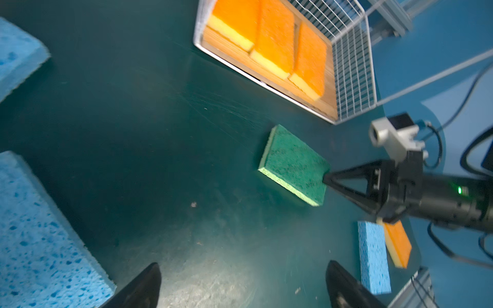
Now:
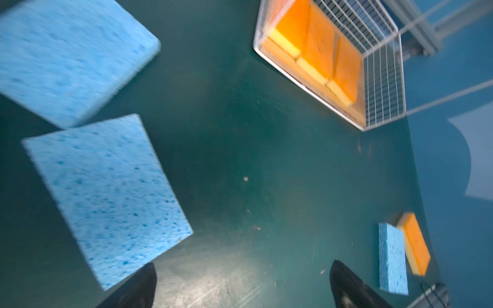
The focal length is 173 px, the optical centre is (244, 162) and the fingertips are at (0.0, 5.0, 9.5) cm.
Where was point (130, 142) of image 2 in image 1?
[0, 193]
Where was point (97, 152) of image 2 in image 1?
out of view
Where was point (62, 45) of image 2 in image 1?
out of view
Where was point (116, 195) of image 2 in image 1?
out of view
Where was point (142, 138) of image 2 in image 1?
[20, 184]
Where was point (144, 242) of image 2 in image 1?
out of view
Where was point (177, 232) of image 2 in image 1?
[88, 300]
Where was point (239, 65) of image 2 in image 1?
[179, 66]
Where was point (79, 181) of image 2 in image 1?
out of view
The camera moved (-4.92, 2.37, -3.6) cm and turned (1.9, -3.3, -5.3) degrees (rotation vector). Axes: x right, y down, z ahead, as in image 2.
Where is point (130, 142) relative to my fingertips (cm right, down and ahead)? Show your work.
Same point in image 1: (0, 193)
Lens distortion: small
Without the rotation = (0, 193) rotated by (-1.9, 3.3, 5.3) degrees = (25, 176)
Parallax in x = 25 - 130 = -105 px
Pixels from centre = 25 - 244 = -219 px
Depth = (focal length * move right - pixels from centre * move ahead) / parallax = (173 * (-4.92) - (-219) * (-3.6)) / (-105) = (-851.16 - 788.4) / (-105) = -1639.56 / (-105) = 15.6 cm
Right of the camera = (x - centre x) * depth / focal length = (130 - 244) * 15.6 / 173 = -10.3 cm
Down from the camera = (y - centre y) * depth / focal length = (142 - 162) * 15.6 / 173 = -1.8 cm
From the fingertips = (right, down, depth) - fingertips = (-10.3, -1.8, 15.6) - (0.0, 5.0, 9.5) = (-10.3, -6.8, 6.1) cm
Between the fingers? no
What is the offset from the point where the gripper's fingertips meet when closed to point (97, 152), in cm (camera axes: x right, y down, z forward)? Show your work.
Same point in image 1: out of view, so can't triangulate
Depth: about 14.1 cm
Right of the camera = (x - centre x) * depth / focal length = (97 - 244) * 14.1 / 173 = -12.0 cm
Down from the camera = (y - centre y) * depth / focal length = (152 - 162) * 14.1 / 173 = -0.8 cm
From the fingertips = (right, down, depth) - fingertips = (-12.0, -0.8, 14.1) - (0.0, 5.0, 9.5) = (-12.0, -5.8, 4.6) cm
Between the fingers? no
